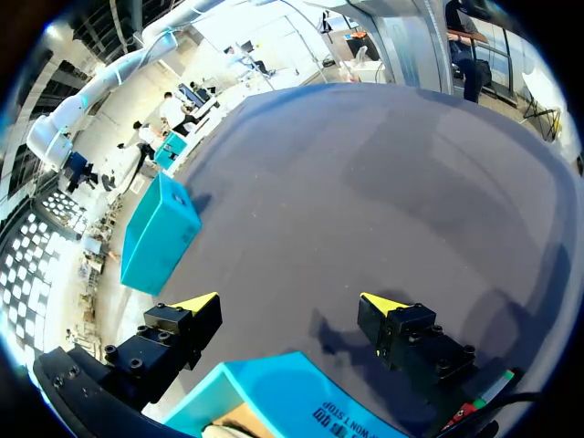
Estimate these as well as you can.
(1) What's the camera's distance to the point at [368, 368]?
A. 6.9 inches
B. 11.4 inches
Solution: A. 6.9 inches
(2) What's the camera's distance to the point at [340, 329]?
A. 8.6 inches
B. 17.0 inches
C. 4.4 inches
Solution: A. 8.6 inches
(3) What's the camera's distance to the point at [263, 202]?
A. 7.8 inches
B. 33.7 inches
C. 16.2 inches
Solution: C. 16.2 inches
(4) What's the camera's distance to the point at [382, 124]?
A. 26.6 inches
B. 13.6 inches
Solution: B. 13.6 inches
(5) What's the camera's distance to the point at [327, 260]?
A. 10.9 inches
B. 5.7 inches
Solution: A. 10.9 inches
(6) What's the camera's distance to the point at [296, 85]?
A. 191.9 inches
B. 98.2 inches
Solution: B. 98.2 inches
